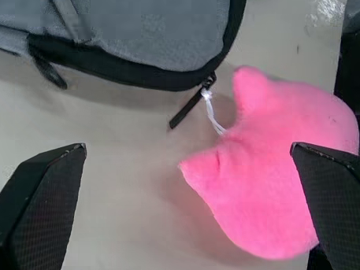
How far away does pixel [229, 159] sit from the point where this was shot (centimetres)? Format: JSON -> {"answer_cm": 17.1}
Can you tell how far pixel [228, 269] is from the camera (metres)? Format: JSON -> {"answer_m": 0.180}
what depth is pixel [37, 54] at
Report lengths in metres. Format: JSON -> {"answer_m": 0.148}
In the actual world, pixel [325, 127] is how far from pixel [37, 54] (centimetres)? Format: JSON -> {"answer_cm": 16.3}
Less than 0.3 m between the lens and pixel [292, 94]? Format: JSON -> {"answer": true}
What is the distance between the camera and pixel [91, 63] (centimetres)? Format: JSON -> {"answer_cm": 15.0}
